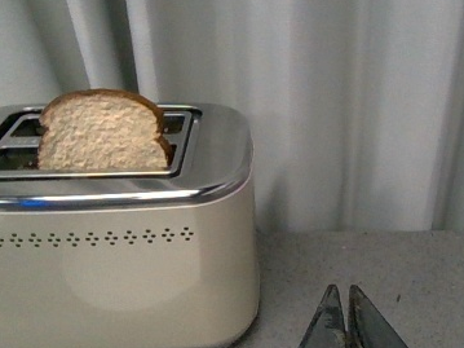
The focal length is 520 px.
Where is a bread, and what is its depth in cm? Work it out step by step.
Pixel: (98, 128)
Endpoints: (44, 130), (162, 130)
Size in the image = 162 - 44 = 118 px
True size ~ 9.0 cm
Distance from the camera = focal length * true size / size in the image = 520 * 9.0 / 118 = 39.7 cm
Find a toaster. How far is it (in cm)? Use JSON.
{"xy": [82, 268], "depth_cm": 38.3}
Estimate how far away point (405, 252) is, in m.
0.587
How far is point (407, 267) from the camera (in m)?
0.565
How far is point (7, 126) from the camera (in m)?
0.441
